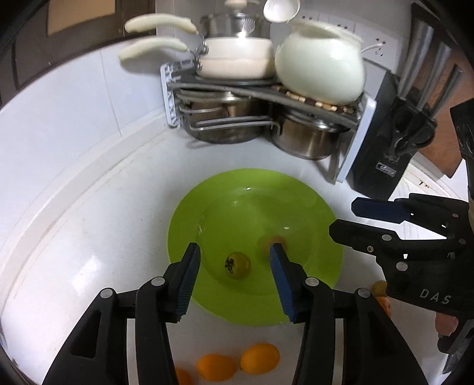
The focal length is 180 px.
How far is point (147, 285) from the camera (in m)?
0.071
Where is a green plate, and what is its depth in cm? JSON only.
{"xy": [190, 225], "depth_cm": 21.9}
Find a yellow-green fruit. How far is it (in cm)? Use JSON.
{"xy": [238, 264], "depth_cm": 17.3}
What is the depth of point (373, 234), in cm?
9.0
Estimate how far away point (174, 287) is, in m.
0.074
